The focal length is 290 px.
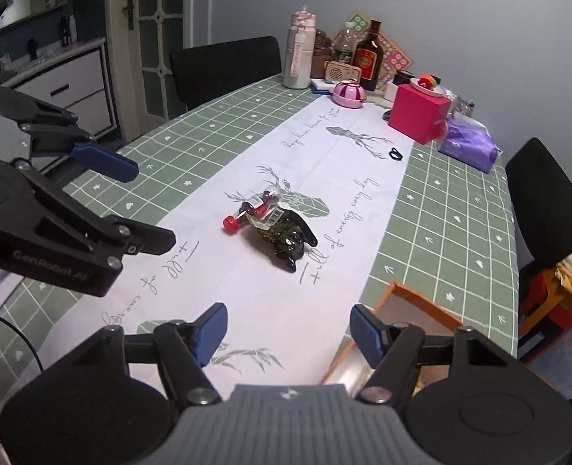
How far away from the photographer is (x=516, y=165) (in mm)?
625

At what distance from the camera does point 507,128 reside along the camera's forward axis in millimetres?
738

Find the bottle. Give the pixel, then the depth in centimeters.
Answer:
[250,211], 39.6 centimeters

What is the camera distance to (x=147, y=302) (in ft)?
1.023

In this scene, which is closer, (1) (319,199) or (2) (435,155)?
(1) (319,199)

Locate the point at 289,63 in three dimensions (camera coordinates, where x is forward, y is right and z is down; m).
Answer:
(0.751, 0.008, -0.475)

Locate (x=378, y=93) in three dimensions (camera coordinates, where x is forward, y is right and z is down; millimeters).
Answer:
(887, 305, -463)

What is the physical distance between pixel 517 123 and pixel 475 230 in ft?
1.954

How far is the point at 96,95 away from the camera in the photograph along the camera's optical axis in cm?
154.0

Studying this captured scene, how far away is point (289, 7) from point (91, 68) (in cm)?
136.6

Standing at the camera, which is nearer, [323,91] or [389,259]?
[389,259]

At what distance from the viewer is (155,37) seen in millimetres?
1346

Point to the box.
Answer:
[409, 309]

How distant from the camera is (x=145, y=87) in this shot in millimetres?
1660

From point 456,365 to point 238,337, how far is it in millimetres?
265

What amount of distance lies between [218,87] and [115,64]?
1.312m

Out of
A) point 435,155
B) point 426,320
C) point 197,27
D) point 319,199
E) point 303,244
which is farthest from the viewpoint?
point 197,27

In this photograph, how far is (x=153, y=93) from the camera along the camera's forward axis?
1.661 meters

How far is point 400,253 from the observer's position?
15.82 inches
